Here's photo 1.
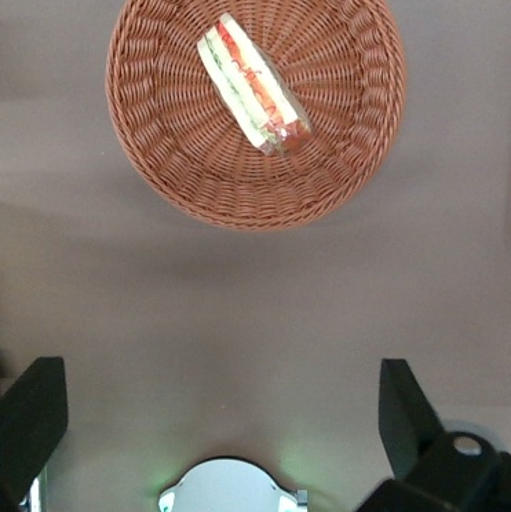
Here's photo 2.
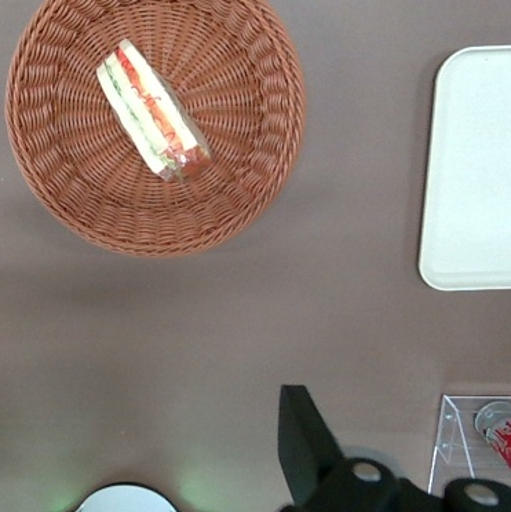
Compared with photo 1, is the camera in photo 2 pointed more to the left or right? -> right
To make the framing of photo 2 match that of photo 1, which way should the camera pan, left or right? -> left
